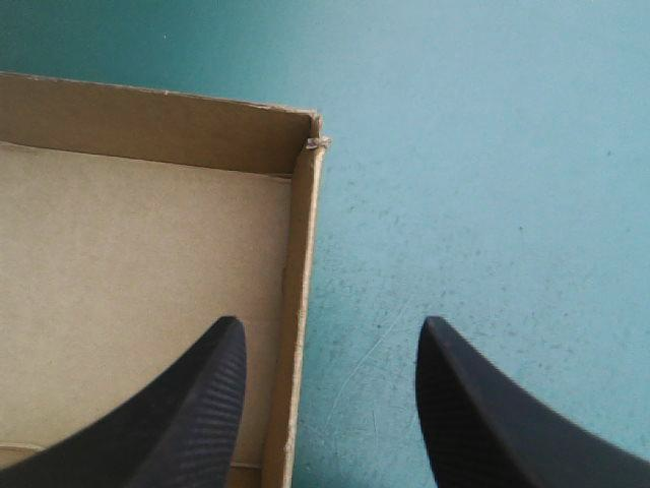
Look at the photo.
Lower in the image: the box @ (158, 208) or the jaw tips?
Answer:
the jaw tips
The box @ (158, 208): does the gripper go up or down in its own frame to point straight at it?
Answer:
down
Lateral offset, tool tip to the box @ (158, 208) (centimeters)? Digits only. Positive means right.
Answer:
-10.5
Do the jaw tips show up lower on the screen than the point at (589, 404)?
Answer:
no
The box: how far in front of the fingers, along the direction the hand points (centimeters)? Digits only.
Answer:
19.3
